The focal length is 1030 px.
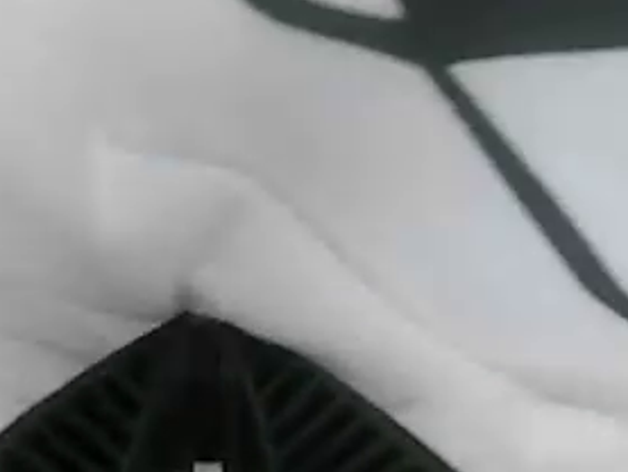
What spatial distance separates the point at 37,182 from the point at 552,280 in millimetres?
60

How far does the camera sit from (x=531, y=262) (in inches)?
4.59

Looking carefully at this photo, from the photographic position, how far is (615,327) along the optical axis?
0.396 ft

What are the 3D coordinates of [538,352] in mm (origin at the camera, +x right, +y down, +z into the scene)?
(27, 14, 124)

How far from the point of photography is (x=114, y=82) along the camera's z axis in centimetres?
11.0

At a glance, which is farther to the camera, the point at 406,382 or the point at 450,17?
the point at 406,382

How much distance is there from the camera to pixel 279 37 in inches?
4.12

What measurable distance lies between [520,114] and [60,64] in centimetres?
4.9

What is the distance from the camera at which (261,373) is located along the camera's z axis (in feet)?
0.397

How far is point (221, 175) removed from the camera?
11.5cm

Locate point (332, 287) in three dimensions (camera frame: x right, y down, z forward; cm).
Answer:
(0.2, 0.6, 12.2)

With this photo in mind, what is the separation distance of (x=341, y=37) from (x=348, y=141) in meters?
0.012

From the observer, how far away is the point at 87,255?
12.3 centimetres

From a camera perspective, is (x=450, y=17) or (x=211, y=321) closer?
(x=450, y=17)

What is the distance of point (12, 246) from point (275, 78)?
40 mm

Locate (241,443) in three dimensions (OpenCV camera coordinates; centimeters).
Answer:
(-0.8, 2.4, 11.9)

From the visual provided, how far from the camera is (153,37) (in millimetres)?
106

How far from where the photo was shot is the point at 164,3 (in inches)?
4.09

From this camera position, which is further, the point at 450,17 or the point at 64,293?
the point at 64,293

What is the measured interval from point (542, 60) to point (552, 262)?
0.025m

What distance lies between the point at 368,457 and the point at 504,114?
0.124 feet
